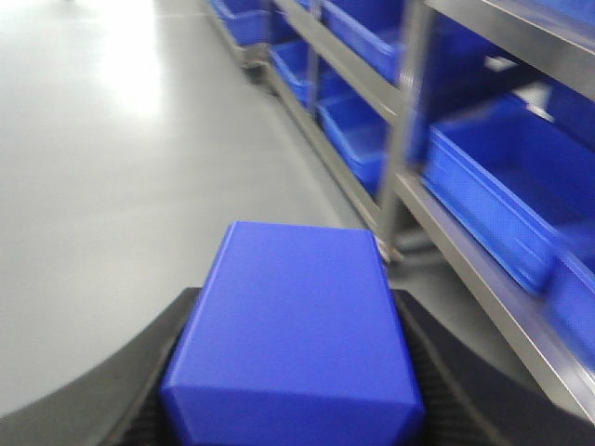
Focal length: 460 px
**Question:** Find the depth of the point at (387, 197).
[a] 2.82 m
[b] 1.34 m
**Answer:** b

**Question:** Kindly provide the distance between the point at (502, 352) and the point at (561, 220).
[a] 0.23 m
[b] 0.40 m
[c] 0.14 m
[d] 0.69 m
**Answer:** b

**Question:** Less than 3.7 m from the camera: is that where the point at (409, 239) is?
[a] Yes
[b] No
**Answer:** a

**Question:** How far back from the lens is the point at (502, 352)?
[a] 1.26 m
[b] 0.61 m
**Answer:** a

